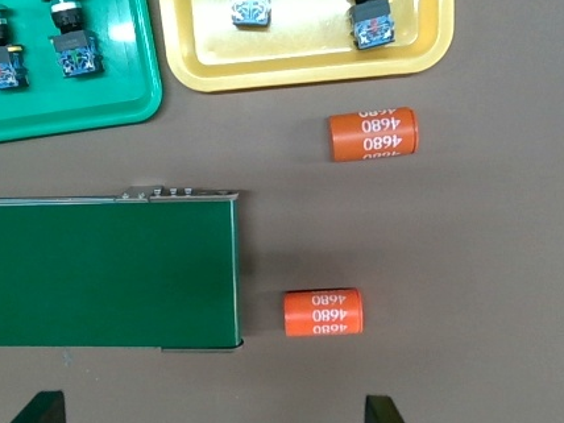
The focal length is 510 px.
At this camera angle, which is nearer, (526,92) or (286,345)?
(526,92)

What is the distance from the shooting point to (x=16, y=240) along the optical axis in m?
0.476

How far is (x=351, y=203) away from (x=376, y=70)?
137 millimetres

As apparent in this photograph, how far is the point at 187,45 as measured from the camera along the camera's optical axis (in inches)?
19.51

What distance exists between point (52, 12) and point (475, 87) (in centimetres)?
41.2

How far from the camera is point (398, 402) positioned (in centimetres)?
59.7

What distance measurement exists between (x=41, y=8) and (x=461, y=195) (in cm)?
46.4

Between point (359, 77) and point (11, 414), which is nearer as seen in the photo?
point (359, 77)

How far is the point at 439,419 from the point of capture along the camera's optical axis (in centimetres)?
60.2

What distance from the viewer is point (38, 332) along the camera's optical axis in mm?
498

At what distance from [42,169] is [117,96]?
0.379 ft

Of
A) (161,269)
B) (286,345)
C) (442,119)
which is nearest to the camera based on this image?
(161,269)

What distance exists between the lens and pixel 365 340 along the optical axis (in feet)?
1.898

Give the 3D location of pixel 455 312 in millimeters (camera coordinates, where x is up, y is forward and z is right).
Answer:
(-112, 569, 190)

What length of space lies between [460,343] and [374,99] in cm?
28.8

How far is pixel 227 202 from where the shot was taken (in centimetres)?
47.2

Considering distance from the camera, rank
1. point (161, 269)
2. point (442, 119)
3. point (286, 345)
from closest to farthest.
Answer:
point (161, 269)
point (442, 119)
point (286, 345)

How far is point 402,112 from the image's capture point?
488 millimetres

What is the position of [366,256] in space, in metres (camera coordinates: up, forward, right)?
(-0.049, 0.555, 0.091)

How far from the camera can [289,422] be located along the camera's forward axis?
23.81 inches

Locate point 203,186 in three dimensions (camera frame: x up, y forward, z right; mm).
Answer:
(26, 535, -83)

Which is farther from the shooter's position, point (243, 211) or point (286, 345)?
point (286, 345)
